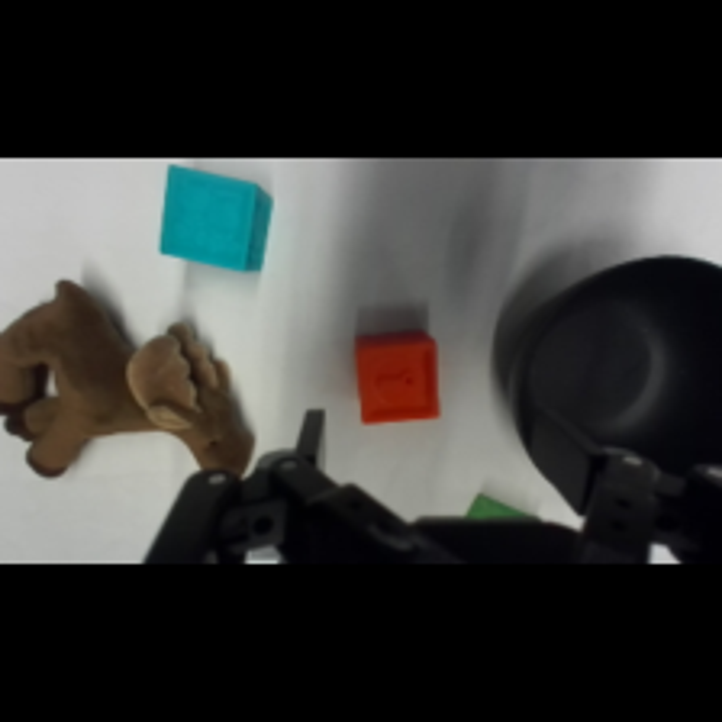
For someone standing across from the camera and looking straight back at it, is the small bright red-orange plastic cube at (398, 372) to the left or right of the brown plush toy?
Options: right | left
left
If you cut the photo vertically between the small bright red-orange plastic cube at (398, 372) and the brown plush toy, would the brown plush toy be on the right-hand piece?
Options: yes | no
no
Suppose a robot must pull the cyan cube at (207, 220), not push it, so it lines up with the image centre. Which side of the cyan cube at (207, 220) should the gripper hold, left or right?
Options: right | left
right
